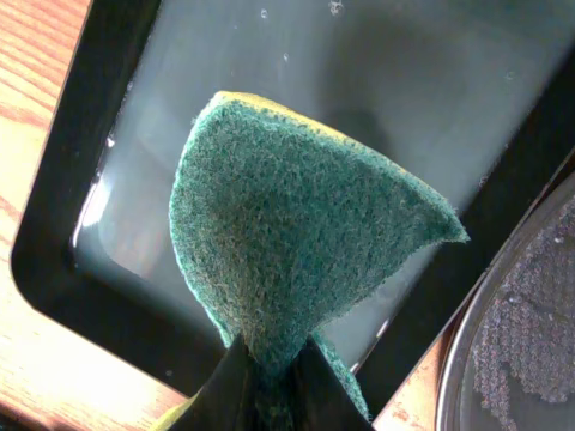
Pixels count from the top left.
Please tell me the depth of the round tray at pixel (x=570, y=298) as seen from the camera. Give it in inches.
That's 7.4 inches.

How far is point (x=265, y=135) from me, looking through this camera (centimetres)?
Its depth is about 8.1 centimetres.

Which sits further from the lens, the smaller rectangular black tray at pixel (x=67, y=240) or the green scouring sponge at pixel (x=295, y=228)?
The smaller rectangular black tray is the more distant one.

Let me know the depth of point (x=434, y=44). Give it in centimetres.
Depth: 17.5 centimetres.

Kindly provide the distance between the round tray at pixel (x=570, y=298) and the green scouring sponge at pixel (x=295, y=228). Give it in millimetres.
They're about 175 millimetres apart.

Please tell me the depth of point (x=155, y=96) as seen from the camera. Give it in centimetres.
That's 19.5 centimetres.

